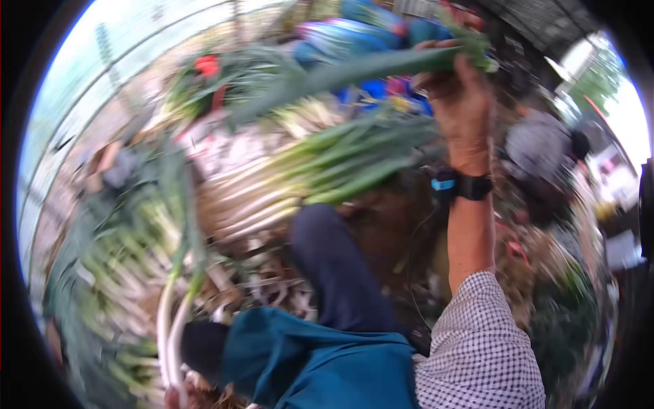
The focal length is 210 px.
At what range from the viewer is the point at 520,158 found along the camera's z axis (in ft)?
2.668

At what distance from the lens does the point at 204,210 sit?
0.531m

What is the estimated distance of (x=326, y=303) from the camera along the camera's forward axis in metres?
0.425

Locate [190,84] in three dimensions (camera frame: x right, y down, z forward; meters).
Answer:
(-0.973, -0.843, 0.946)

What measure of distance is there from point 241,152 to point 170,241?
1.898 feet

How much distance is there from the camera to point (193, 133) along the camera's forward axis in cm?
93.3

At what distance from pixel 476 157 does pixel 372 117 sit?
2.025 feet

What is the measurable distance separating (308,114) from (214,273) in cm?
86.8

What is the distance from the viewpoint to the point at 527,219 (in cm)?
117.6

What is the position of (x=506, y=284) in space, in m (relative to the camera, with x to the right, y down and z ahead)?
(0.658, 0.282, 0.576)

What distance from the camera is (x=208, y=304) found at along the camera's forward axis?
0.611 metres

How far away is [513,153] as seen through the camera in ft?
2.886

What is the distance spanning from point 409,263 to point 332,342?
596 millimetres

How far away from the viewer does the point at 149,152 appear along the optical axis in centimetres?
77.3

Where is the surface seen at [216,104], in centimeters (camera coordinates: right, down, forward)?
(-71.4, -63.5, 97.4)

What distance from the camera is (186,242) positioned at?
0.600 m
